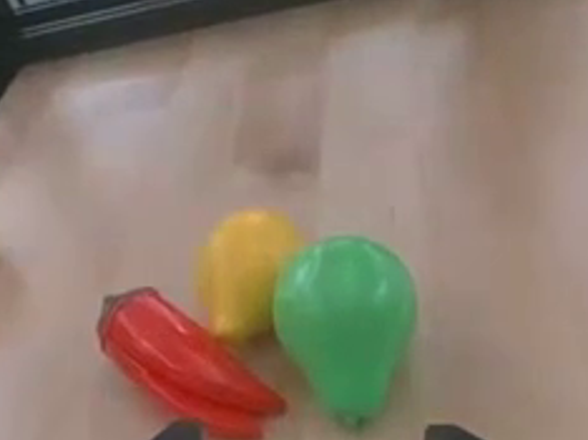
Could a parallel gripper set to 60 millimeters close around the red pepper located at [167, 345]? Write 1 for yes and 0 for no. 1
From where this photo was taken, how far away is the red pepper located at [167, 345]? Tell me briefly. I'd estimate 296 millimeters.
